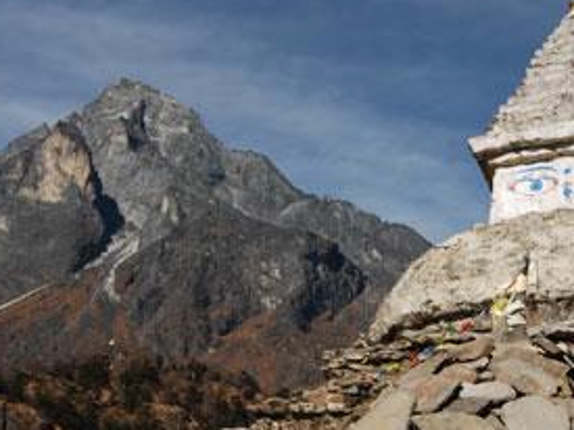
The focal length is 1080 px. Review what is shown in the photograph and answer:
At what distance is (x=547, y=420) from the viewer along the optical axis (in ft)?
23.7

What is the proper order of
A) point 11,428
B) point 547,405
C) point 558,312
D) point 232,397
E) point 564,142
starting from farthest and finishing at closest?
point 232,397, point 11,428, point 564,142, point 558,312, point 547,405

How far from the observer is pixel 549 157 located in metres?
16.4

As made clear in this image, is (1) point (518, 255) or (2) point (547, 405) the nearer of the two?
(2) point (547, 405)

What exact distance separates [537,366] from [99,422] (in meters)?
37.0

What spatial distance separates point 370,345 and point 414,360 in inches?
44.6

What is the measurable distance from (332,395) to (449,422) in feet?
19.9

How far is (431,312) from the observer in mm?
14155

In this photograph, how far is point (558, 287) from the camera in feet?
43.7

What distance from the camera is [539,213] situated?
49.8 ft

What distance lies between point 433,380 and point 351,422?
29.9 inches

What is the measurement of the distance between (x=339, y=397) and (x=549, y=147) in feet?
18.7

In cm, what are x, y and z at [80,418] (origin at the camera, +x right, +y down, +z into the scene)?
(-806, 794, 4243)

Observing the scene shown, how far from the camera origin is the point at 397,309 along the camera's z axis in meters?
14.8

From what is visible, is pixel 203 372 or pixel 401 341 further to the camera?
pixel 203 372

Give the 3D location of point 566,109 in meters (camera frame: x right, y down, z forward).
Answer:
(4.30, -1.62, 16.61)

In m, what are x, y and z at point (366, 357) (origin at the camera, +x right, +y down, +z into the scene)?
(1.03, 1.85, 14.08)

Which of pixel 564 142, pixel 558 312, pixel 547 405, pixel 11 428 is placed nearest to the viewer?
pixel 547 405

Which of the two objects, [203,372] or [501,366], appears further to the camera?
[203,372]

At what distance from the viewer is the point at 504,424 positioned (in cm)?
723

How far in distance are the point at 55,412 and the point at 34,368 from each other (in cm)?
1676

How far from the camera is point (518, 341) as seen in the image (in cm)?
847

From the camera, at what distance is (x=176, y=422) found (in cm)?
4471
